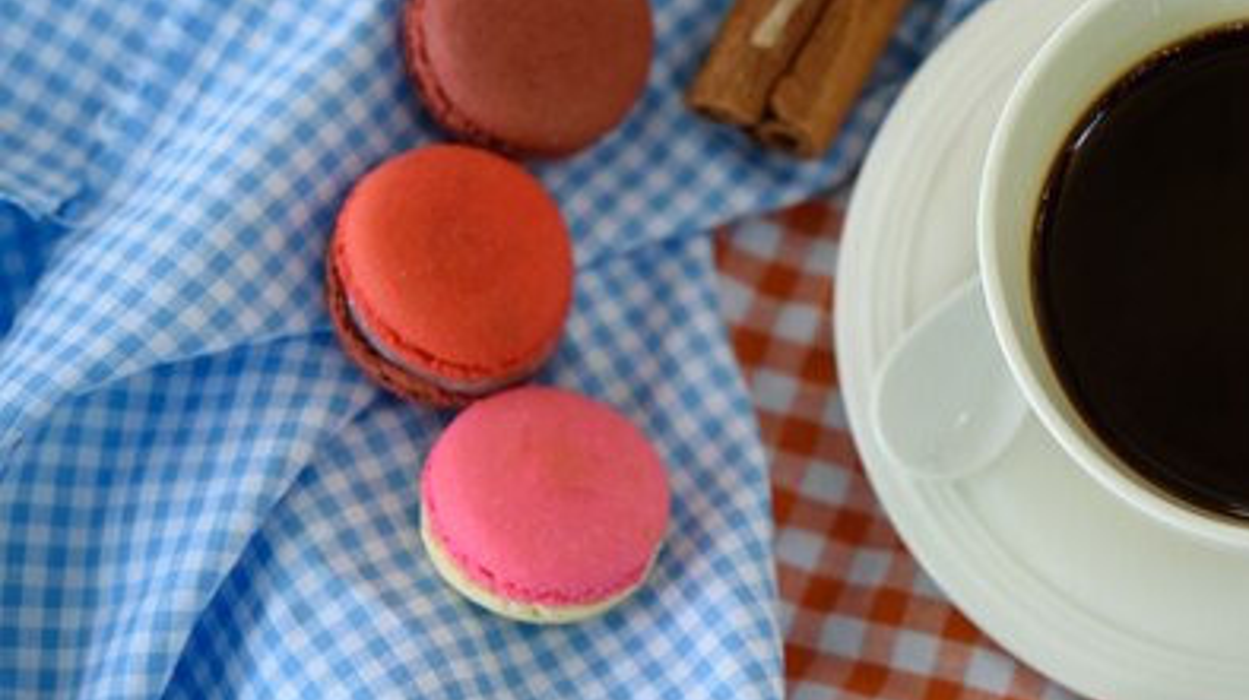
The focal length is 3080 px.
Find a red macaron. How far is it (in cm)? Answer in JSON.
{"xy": [448, 273], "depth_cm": 54.0}
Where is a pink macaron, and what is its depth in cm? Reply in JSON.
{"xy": [543, 505], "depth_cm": 53.5}
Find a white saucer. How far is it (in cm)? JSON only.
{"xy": [1139, 568], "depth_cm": 53.6}
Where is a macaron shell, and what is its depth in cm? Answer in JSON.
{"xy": [527, 33], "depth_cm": 55.4}
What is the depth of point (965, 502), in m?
0.540
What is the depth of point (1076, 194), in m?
0.530
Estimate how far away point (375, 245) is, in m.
0.539
